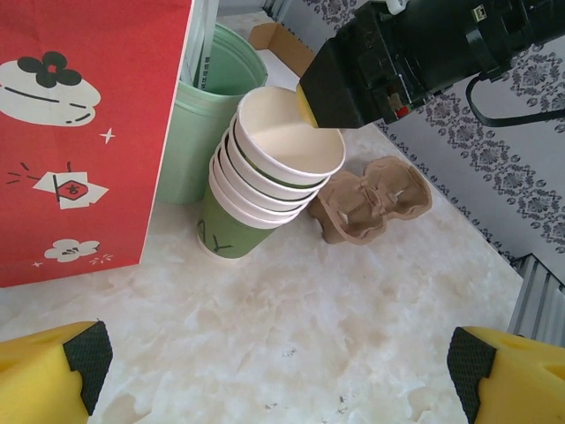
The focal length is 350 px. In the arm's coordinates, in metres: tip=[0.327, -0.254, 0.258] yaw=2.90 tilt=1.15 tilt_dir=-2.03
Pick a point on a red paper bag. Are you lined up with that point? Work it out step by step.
Red paper bag: at (80, 132)
Going straight down, the gripper lands: below the picture
Error right in the picture: about -0.084 m
Error up in the picture: about 0.109 m
Picture right, in the arm's axes = (cos(yaw), sin(yaw)) = (cos(2.90), sin(2.90)) = (-0.971, 0.239)
Picture up, in the arm's axes = (-sin(yaw), cos(yaw)) = (-0.239, -0.971)
Move = error right * picture right + error up * picture up = -0.084 * (-0.971, 0.239) + 0.109 * (-0.239, -0.971) = (0.056, -0.126) m
Target = tip + move = (0.327, -0.254) + (0.056, -0.126) = (0.383, -0.380) m
Length of the move = sqrt(0.056^2 + (-0.126)^2) = 0.138 m
Lined up (within 0.02 m)? 0.138 >= 0.02, so no
